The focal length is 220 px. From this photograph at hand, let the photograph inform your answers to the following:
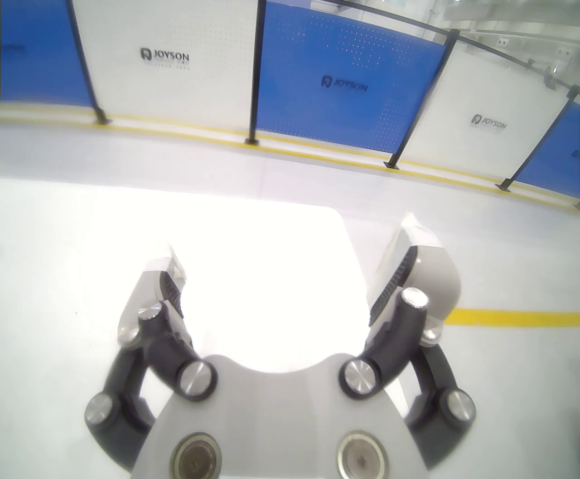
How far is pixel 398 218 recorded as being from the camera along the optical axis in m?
1.61

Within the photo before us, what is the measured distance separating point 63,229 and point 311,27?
1958 millimetres

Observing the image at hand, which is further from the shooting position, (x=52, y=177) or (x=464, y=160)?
(x=464, y=160)

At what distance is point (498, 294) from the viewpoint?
4.163ft

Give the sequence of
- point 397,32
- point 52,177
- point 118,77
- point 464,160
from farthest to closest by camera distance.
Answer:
point 464,160
point 118,77
point 397,32
point 52,177

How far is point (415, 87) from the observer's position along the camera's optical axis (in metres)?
1.72

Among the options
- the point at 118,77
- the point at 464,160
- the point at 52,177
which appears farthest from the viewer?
the point at 464,160

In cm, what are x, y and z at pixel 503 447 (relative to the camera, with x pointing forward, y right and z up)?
(74.5, 87.9, -86.4)

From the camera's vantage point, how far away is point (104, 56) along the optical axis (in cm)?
161.1

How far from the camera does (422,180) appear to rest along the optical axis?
2082 mm

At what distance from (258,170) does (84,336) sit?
5.395 ft

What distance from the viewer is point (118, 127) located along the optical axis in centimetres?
191.2

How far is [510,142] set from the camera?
6.420 feet

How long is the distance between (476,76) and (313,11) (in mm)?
1405

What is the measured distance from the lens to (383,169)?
2.12m

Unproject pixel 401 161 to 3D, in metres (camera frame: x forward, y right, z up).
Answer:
(2.184, 1.170, 0.725)

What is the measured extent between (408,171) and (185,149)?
2123 millimetres

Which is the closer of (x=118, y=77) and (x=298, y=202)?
(x=298, y=202)

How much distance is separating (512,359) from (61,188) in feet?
6.04

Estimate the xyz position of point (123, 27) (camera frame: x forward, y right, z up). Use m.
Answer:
(1.486, -1.228, 1.548)

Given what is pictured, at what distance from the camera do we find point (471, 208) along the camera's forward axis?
1.89m

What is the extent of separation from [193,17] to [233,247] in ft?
6.61

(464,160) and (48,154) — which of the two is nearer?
(48,154)
